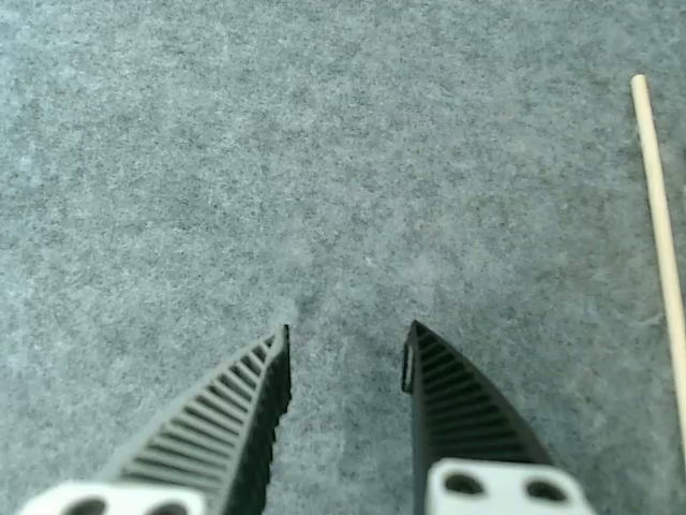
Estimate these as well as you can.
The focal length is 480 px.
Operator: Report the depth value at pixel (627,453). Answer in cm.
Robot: Estimated at 17.0 centimeters.
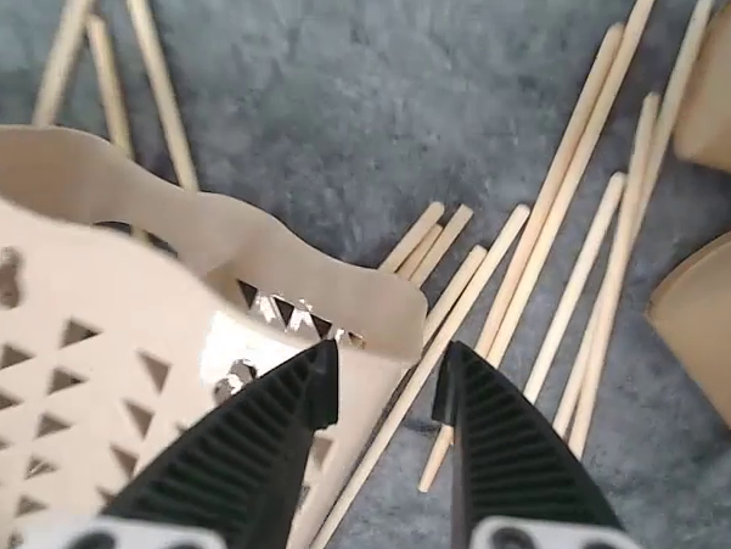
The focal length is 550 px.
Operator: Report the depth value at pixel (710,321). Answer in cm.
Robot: Estimated at 16.6 centimeters.
